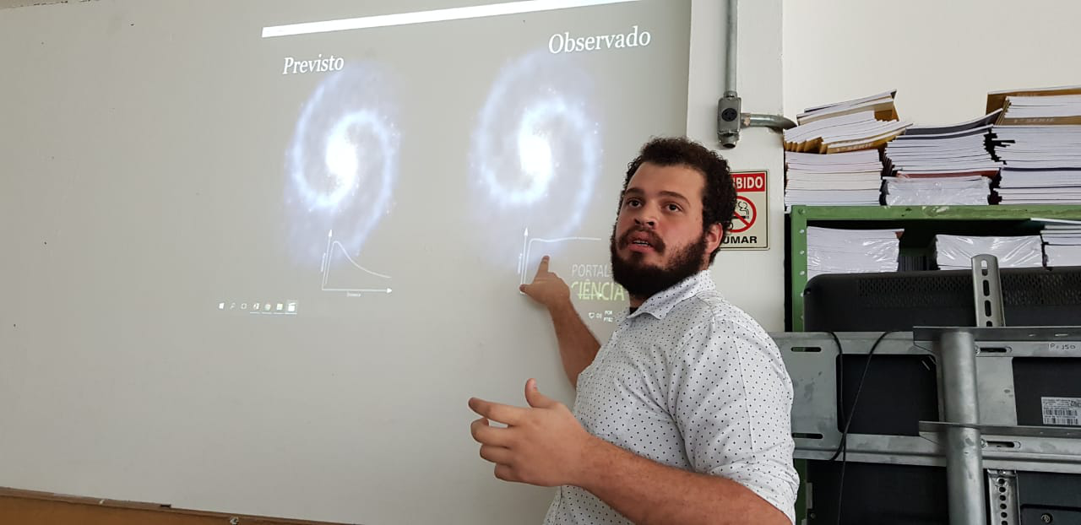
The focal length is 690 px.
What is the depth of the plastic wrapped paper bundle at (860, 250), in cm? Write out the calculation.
Endpoints: (806, 253), (898, 253)
Real span ≈ 18.8 cm
Span in pixels = 898 − 806 = 92 px
Depth = focal length × real span / span in pixels = 690 × 18.8 / 92 = 141.0 cm
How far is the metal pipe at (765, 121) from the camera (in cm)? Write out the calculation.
Endpoints: (740, 120), (796, 124)
Real span ≈ 12.6 cm
Span in pixels = √((796 − 740)² + (124 − 120)²) = 56 px
Depth = focal length × real span / span in pixels = 690 × 12.6 / 56 = 155.2 cm
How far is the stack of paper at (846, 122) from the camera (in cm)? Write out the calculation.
Endpoints: (786, 151), (911, 123)
Real span ≈ 27.0 cm
Span in pixels = √((911 − 786)² + (151 − 123)²) = 128 px
Depth = focal length × real span / span in pixels = 690 × 27.0 / 128 = 145.5 cm
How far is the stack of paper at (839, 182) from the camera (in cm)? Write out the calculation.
Endpoints: (785, 180), (882, 178)
Real span ≈ 20.3 cm
Span in pixels = √((882 − 785)² + (180 − 178)²) = 97 px
Depth = focal length × real span / span in pixels = 690 × 20.3 / 97 = 144.4 cm
